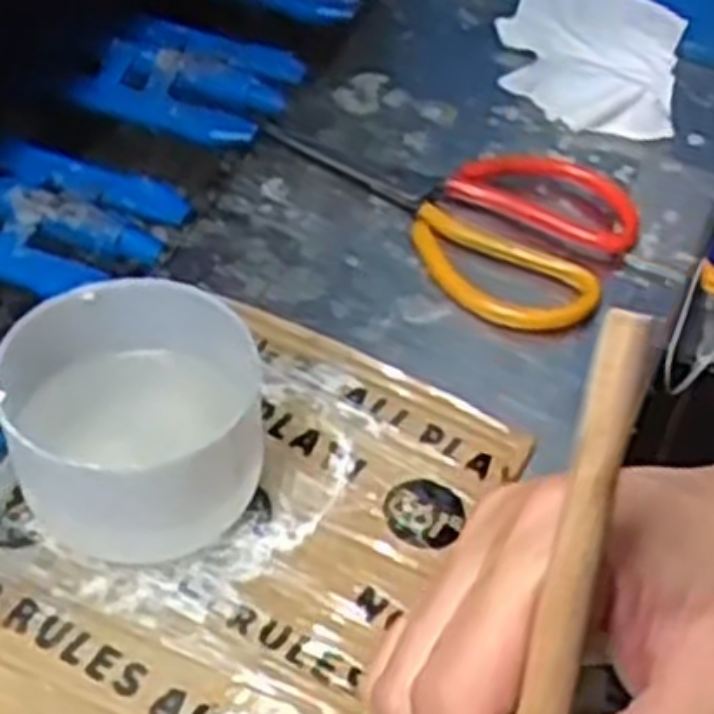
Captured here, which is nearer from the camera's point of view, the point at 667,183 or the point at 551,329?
the point at 551,329

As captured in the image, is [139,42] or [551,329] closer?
[551,329]

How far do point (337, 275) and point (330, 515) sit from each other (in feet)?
0.478

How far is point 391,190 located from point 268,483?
0.658ft

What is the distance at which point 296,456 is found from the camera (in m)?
0.526

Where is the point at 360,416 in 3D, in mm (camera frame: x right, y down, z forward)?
(2, 26, 540)

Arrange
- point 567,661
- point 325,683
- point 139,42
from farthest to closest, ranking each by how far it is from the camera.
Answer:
point 139,42
point 325,683
point 567,661

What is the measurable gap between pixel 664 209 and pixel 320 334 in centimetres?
21.6

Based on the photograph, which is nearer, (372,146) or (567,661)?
(567,661)

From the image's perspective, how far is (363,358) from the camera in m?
0.563

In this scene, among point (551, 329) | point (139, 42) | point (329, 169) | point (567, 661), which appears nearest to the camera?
point (567, 661)

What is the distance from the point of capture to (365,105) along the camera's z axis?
0.713m

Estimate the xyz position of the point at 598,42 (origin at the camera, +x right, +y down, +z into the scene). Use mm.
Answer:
(148, -192, 748)

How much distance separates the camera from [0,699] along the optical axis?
45.1cm

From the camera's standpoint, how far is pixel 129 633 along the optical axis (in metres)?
0.468

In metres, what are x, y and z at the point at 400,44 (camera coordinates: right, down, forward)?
(0.027, -0.190, 0.757)

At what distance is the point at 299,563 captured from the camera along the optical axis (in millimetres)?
493

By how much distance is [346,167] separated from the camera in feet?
2.199

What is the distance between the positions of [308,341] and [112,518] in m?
0.143

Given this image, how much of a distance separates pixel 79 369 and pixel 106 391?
0.57 inches

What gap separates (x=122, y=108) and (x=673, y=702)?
0.598 metres

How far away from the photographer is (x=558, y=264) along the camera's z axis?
0.624m

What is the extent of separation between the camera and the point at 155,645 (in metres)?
0.464
